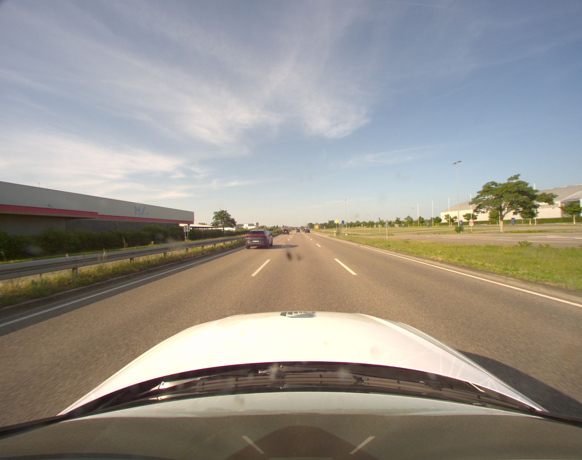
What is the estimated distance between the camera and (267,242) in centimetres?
1703

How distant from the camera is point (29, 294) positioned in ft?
15.2

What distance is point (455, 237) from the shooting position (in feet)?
82.3

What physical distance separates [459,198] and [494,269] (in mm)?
68242

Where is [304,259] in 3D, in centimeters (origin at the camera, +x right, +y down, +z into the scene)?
(46, 152, 1088)

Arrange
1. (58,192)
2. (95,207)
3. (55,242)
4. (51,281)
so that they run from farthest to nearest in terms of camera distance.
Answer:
(95,207)
(58,192)
(55,242)
(51,281)

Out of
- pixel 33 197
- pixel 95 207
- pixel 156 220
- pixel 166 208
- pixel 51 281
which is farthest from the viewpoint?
pixel 166 208

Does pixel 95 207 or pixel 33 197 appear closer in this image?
pixel 33 197

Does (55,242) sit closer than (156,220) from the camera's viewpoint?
Yes

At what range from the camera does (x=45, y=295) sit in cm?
477

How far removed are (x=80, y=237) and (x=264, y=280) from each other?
3483 cm

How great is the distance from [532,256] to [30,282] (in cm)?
1815

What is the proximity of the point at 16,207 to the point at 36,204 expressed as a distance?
6.88 m

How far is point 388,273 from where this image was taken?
7.22 meters

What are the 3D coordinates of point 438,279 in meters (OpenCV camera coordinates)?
(4.19, 1.45, 6.37)

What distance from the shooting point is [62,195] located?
3555 centimetres

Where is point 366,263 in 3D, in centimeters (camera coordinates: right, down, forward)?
(306, 148, 938)

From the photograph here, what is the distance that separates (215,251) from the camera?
14504 millimetres

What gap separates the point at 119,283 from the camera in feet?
21.4

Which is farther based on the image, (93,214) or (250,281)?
(93,214)

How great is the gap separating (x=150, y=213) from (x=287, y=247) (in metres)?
53.4

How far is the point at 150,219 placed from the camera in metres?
56.6

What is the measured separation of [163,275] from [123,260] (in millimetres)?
1614
